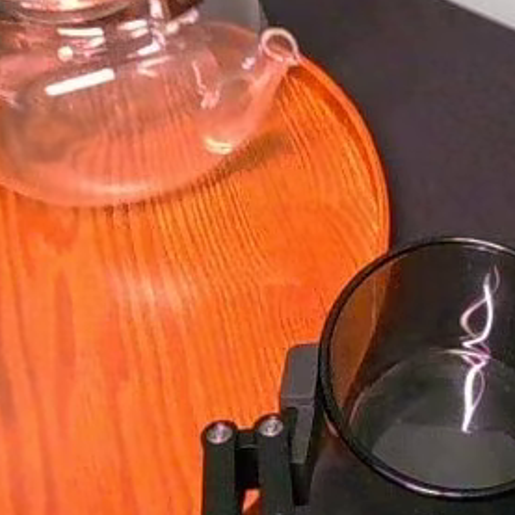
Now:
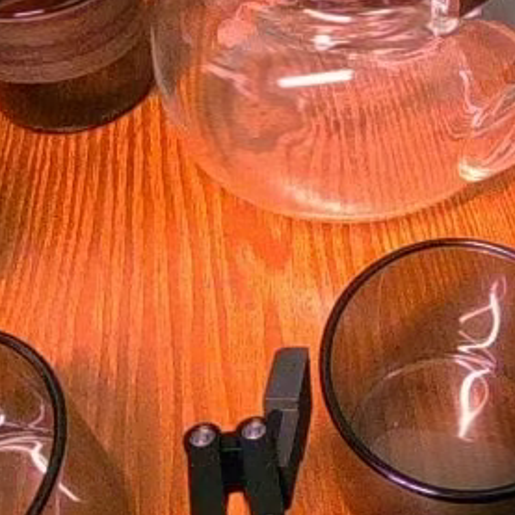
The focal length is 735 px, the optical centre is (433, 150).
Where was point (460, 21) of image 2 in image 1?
[179, 24]
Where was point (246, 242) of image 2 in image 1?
[37, 232]
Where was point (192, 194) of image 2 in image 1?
out of view
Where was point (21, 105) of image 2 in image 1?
out of view
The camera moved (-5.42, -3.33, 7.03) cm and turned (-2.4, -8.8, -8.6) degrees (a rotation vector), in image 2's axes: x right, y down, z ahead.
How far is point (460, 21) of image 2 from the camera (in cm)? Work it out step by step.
In image 1: (179, 24)
Lens distortion: small
With the camera's turn undone = (179, 24) rotated by (2.4, 8.8, 8.6) degrees = (321, -30)
Parallax in x = 321 - 460 = -139 px
Pixels from centre = 321 - 433 = -112 px
Depth = (focal length * move right - pixels from centre * move ahead) / parallax = (735 * (-5.42) - (-112) * 7.03) / (-139) = (-3983.7 - (-787.36)) / (-139) = -3196.34 / (-139) = 23.0 cm
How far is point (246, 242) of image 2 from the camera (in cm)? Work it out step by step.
In image 1: (37, 232)
Lens distortion: small
With the camera's turn undone = (37, 232) rotated by (2.4, 8.8, 8.6) degrees = (168, 149)
Parallax in y = 149 - 242 = -93 px
Pixels from centre = 149 - 150 = -1 px
Depth = (focal length * move down - pixels from centre * move ahead) / parallax = (735 * (-3.33) - (-1) * 7.03) / (-93) = (-2447.55 - (-7.03)) / (-93) = -2440.52 / (-93) = 26.2 cm
